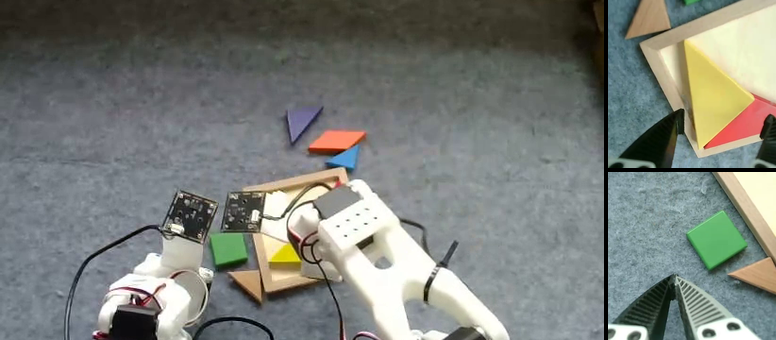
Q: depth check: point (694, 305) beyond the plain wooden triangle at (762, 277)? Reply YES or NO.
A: NO
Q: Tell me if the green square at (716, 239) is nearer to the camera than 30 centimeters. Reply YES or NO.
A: YES
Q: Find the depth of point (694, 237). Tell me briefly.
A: Point (694, 237) appears at a camera distance of 12 centimeters.
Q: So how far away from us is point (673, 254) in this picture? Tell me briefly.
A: In camera coordinates, point (673, 254) has a depth of 13 centimeters.
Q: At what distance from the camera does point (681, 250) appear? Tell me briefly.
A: From the lens, point (681, 250) is about 13 centimeters away.
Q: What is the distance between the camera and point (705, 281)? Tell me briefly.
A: Point (705, 281) has a depth from the camera of 13 centimeters.
